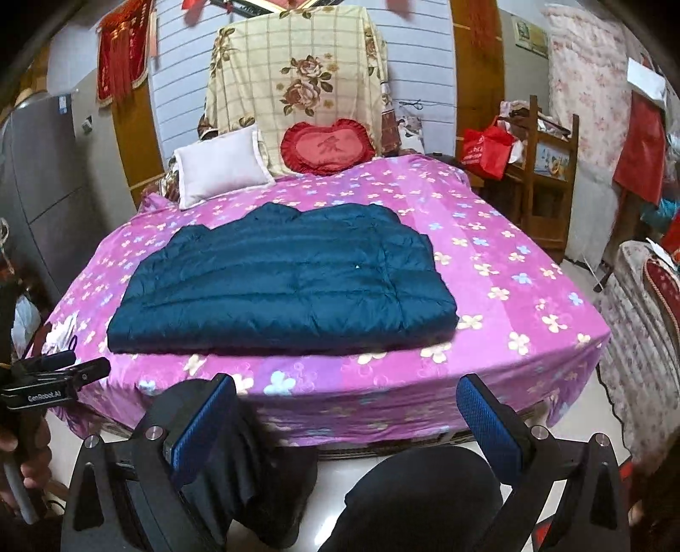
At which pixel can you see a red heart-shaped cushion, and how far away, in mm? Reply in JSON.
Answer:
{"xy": [327, 146], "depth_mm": 1128}

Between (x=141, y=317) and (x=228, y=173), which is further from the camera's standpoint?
(x=228, y=173)

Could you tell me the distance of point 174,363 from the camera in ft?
1.055

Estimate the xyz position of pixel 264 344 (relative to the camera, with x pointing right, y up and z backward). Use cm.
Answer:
(-9.4, -5.3, -30.7)

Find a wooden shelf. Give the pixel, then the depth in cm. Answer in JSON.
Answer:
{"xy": [547, 170], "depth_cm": 91.0}

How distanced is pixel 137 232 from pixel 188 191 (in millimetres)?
287

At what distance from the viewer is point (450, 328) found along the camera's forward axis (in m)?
0.302

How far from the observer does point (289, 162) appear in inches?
45.93

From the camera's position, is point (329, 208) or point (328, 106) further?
point (328, 106)

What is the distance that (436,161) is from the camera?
1066 mm

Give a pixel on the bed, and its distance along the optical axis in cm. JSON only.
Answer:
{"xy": [531, 271], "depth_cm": 43.3}

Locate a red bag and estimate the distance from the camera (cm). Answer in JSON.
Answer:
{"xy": [486, 150], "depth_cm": 102.2}

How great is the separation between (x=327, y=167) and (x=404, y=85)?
2.221 ft

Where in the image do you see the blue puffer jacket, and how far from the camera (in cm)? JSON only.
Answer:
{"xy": [289, 288], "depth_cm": 31.6}

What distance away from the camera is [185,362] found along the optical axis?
1.055 feet

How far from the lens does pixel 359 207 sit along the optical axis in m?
0.500

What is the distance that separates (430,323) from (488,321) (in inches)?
4.90

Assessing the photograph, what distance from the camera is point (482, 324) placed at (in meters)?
0.342

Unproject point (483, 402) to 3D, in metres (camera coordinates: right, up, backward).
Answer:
(0.052, -0.038, -0.082)

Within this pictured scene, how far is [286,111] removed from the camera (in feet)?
3.432

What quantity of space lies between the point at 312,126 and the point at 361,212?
0.992 meters

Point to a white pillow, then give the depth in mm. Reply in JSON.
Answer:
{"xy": [221, 163], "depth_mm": 947}

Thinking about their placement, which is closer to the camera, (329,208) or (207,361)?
(207,361)
